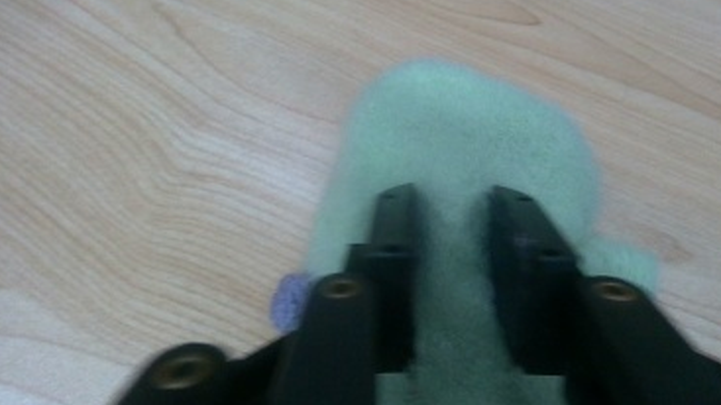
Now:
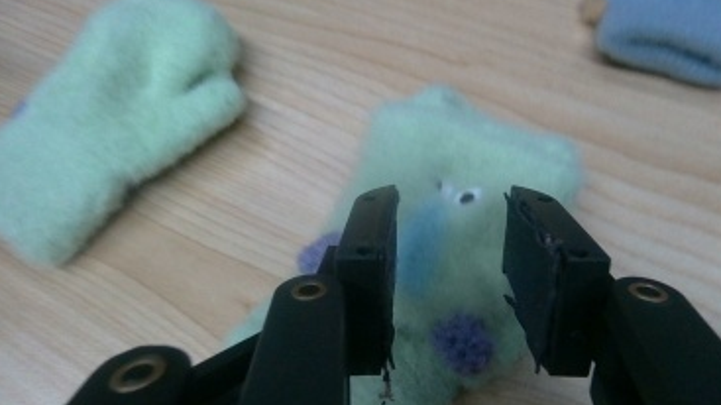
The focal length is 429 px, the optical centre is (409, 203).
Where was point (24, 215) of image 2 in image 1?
out of view
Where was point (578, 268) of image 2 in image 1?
on the gripper
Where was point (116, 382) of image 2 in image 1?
on the gripper
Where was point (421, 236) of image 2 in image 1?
moved
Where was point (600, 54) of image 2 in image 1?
out of view
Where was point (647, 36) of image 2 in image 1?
out of view
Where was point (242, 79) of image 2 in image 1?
out of view
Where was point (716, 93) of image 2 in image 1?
out of view
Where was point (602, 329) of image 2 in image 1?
on the gripper
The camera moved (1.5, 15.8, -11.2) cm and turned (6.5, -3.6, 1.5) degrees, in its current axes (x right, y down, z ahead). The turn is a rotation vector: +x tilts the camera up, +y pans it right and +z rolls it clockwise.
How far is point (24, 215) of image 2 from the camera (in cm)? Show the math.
Match in image 1: out of view, so can't triangulate
Estimated depth ~ 13.4 cm
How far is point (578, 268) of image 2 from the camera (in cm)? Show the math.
Match in image 1: it moves with the camera, so can't triangulate
Estimated depth ~ 6.6 cm
